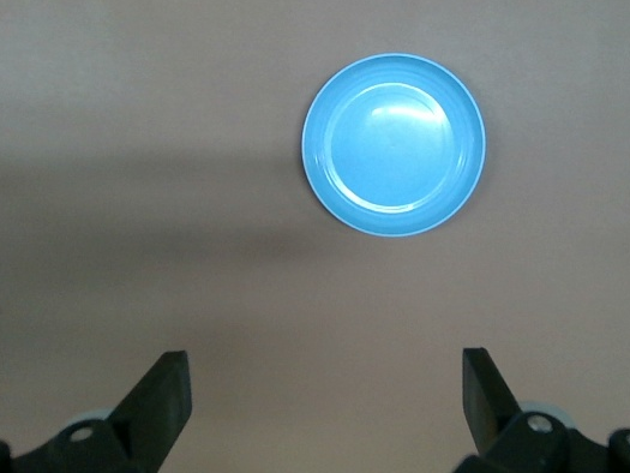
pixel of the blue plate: [394, 147]
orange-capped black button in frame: No.
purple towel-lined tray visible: No.
